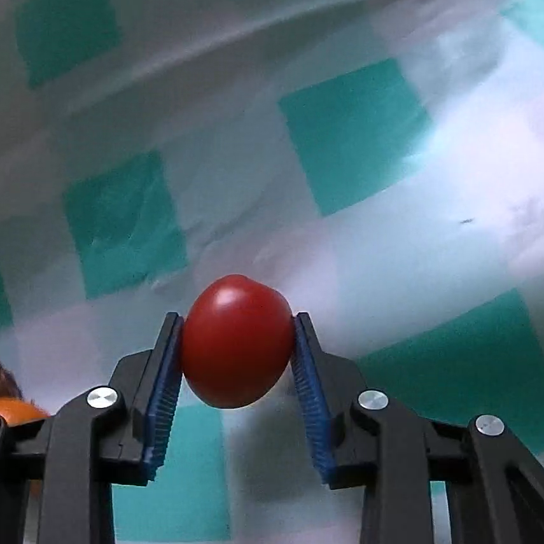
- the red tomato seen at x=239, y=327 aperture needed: 3 centimetres
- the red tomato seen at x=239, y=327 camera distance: 10 centimetres
